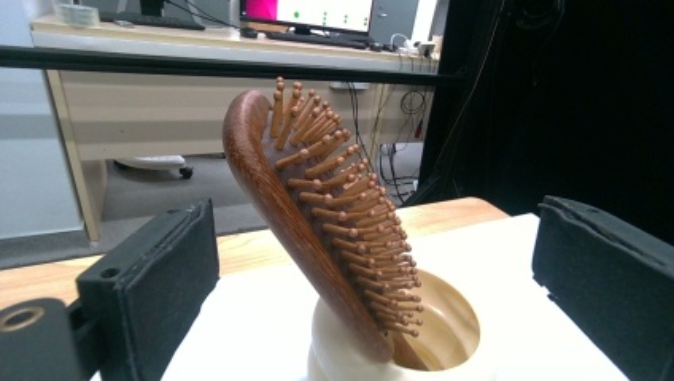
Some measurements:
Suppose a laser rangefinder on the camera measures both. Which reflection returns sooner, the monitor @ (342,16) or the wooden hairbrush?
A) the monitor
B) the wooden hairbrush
B
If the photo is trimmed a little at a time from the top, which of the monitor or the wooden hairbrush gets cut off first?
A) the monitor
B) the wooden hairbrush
A
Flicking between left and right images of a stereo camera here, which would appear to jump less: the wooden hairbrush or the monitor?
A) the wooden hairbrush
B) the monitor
B
